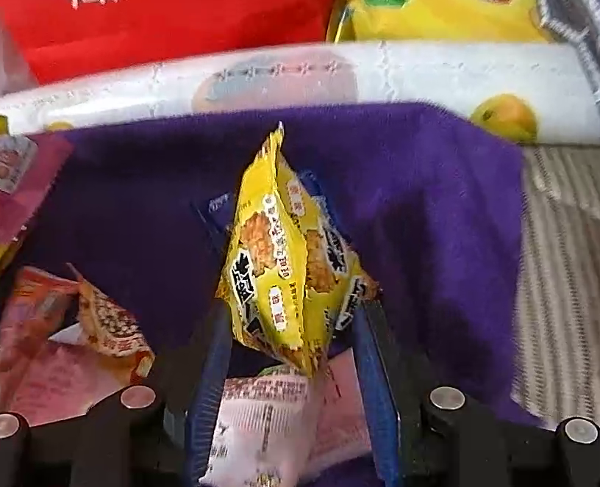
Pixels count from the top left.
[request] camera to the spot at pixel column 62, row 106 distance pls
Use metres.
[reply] Approximately 0.229 metres.
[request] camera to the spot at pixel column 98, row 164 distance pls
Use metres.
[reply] Approximately 0.231 metres.
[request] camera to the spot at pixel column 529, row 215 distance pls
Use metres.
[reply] Approximately 0.205 metres.
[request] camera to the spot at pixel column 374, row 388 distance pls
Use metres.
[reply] Approximately 0.089 metres.
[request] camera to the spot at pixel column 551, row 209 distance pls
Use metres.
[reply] Approximately 0.205 metres.
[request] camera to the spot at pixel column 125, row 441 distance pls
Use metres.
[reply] Approximately 0.067 metres.
